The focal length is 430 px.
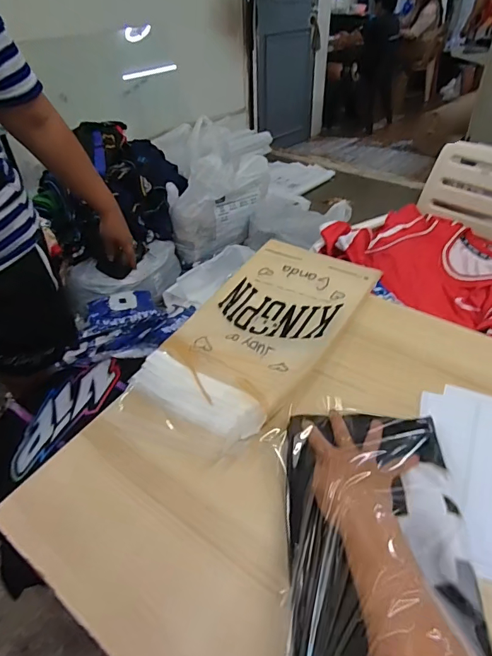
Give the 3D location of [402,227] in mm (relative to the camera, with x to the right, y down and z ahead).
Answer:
(384, -247, 1057)

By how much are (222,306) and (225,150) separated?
1.801m

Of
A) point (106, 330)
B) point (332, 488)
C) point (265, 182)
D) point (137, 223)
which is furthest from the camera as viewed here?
point (265, 182)

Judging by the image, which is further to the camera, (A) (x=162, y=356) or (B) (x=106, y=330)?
(B) (x=106, y=330)

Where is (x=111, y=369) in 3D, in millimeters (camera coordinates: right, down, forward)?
(-287, 88, 920)

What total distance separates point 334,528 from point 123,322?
4.470 ft

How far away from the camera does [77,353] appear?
1564 millimetres

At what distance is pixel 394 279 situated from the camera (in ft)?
3.085

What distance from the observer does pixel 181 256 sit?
6.618 ft

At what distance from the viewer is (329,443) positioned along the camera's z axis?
1.614ft

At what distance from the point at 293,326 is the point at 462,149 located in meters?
0.671

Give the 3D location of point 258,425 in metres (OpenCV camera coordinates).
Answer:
(0.016, 0.120, 0.532)

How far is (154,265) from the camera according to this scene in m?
1.819

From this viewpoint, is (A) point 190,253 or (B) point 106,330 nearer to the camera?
(B) point 106,330

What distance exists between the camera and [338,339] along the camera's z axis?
65.5cm

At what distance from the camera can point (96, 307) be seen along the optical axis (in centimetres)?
169.9

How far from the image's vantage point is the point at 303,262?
2.611ft

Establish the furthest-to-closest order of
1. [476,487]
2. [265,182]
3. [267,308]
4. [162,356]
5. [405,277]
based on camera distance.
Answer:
[265,182] → [405,277] → [267,308] → [162,356] → [476,487]

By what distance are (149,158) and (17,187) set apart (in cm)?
125.8

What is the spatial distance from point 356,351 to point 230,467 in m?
0.257

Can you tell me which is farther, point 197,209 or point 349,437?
point 197,209

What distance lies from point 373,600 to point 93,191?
884mm

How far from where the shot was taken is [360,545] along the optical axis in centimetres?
37.1
